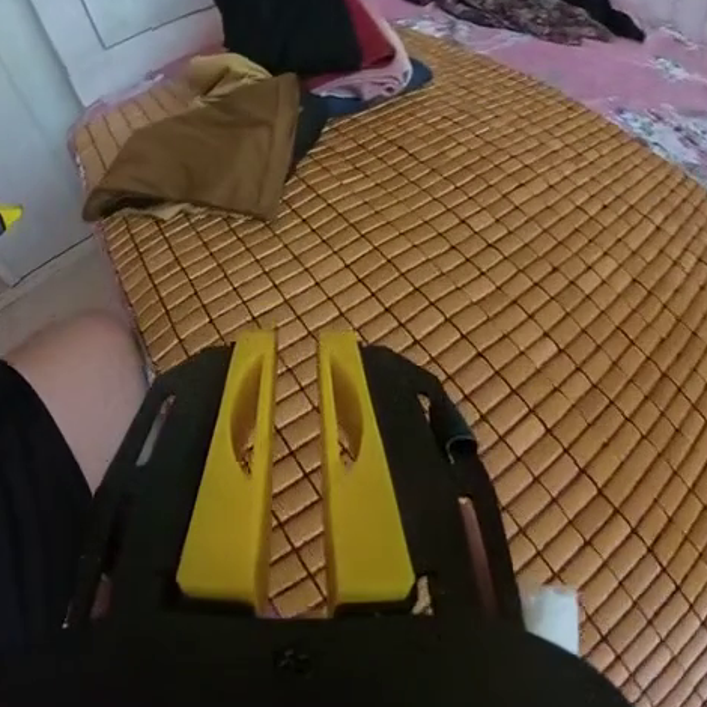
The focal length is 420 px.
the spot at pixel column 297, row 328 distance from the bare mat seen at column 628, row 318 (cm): 35.4
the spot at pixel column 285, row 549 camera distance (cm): 31.6
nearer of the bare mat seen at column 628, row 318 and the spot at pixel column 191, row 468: spot at pixel column 191, row 468
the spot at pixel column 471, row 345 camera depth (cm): 39.7
